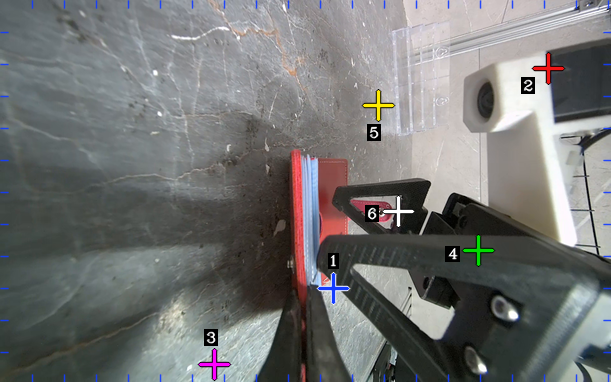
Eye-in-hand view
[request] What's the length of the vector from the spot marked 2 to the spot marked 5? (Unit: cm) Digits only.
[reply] 26.6
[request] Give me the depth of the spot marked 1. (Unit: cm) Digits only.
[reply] 21.5
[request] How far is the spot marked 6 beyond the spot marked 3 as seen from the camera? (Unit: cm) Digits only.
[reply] 7.8
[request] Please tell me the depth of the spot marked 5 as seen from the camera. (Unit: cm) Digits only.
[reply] 35.0
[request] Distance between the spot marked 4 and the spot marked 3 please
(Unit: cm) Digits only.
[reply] 12.7
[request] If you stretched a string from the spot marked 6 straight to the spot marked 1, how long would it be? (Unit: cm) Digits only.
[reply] 9.7
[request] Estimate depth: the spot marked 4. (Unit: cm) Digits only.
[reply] 7.4
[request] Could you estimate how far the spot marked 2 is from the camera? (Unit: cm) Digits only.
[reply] 9.3
